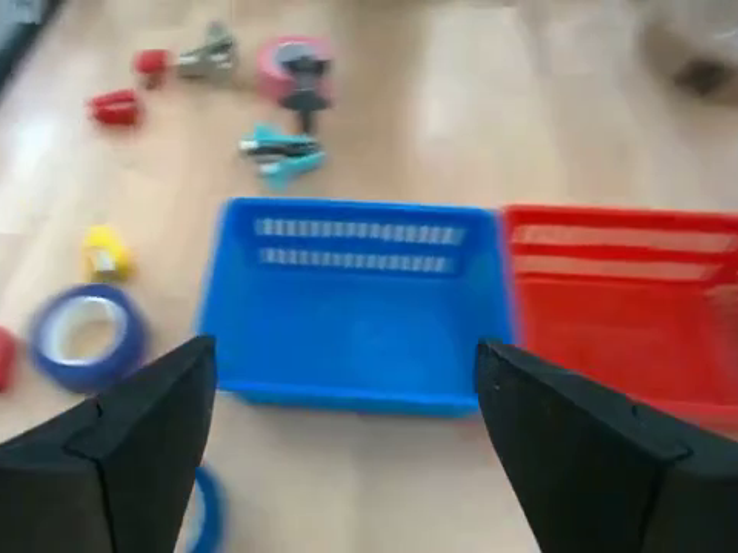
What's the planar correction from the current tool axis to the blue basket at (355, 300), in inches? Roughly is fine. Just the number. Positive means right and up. 1, -3
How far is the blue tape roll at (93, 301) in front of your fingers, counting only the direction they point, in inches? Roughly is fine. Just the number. 7
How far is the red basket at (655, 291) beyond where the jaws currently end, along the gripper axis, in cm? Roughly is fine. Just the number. 19
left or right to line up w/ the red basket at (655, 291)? right
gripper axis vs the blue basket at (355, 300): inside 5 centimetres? No
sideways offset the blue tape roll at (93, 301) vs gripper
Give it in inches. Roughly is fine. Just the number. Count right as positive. -5
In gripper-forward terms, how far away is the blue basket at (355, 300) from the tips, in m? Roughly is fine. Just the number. 0.19
